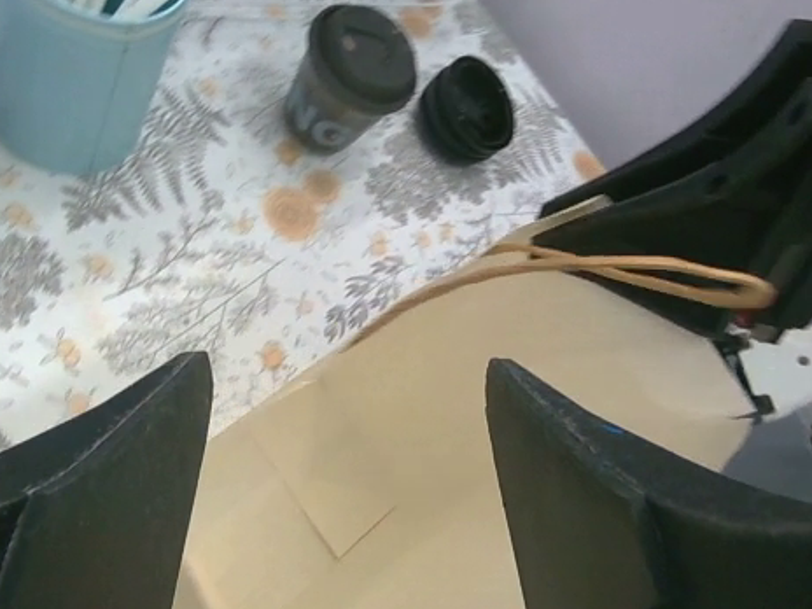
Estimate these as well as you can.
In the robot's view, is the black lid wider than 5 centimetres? Yep.
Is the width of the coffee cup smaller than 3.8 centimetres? Nope.
